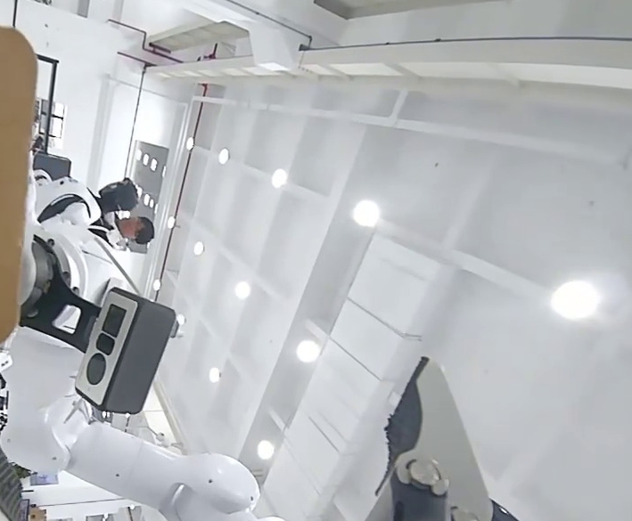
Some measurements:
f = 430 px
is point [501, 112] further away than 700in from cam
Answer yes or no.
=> no
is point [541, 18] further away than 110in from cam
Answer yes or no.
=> yes
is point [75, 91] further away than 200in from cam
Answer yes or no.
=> yes
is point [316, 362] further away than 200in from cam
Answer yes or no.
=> yes
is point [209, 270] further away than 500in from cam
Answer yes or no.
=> no
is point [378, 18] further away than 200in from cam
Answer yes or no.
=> yes
